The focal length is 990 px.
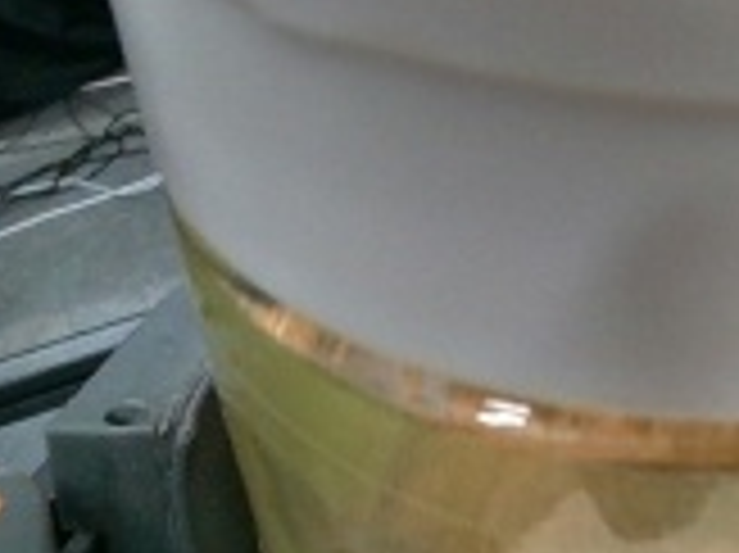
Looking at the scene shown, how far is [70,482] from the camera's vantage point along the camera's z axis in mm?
77

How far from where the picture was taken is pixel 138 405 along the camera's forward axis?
0.261 feet

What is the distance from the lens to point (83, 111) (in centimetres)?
221.3

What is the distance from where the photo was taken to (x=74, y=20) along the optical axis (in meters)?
2.10

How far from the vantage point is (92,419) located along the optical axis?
7.8 cm

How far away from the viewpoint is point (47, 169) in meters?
2.14

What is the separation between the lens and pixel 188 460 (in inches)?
3.03

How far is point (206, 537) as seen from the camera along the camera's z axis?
0.264ft

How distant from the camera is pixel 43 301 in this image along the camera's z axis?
1792 mm
